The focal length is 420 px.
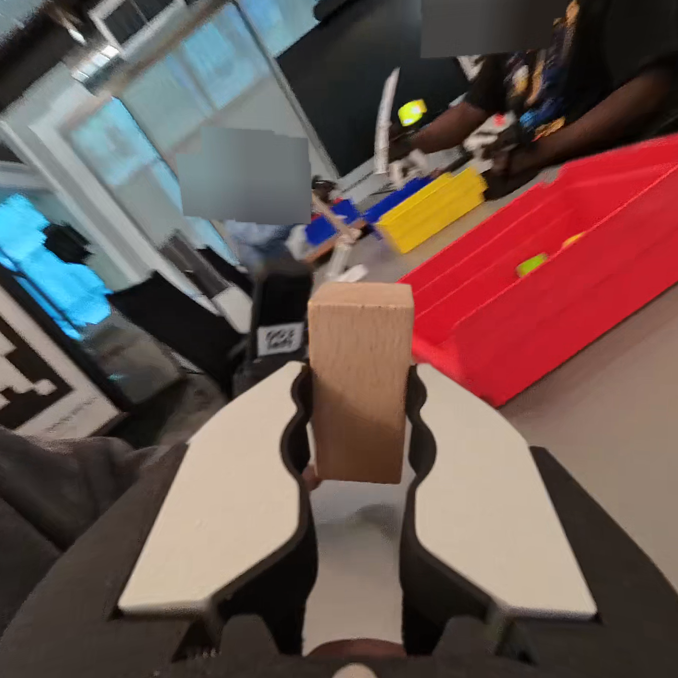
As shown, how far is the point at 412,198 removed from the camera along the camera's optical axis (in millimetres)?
1241

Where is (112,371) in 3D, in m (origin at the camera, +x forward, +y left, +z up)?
(4.522, 2.339, -0.396)

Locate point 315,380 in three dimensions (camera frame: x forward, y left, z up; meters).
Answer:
(0.125, 0.006, -0.014)

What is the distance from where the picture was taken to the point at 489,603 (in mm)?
56

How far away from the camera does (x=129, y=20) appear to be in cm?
397.2

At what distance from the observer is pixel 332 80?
11.906ft

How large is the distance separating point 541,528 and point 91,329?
5.273 meters

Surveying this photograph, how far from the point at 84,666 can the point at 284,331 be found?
1.050ft

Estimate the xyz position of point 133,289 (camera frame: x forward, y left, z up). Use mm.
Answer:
(1329, 607, 127)

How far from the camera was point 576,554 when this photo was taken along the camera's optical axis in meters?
0.063

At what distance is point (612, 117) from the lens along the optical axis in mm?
1047

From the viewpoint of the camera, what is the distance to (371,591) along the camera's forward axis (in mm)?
286

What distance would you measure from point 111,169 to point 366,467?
5.634 meters

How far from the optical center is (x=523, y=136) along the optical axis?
1143 mm

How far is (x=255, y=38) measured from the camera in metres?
4.586
